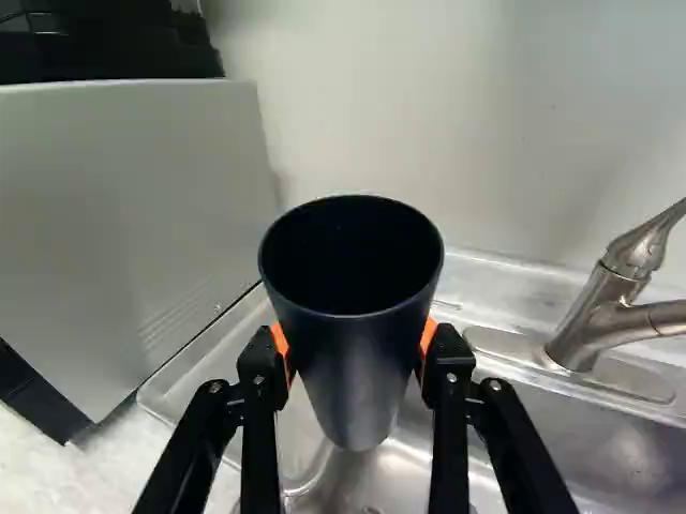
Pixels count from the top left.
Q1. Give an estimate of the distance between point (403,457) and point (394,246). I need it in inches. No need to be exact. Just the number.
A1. 17

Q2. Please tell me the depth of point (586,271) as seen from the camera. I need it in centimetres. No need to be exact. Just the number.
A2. 38

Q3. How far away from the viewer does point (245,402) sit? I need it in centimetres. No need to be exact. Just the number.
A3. 11

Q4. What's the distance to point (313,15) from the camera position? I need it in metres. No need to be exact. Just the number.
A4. 0.35

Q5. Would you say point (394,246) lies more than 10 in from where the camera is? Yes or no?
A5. no

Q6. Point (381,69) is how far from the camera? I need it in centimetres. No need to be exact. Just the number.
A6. 35

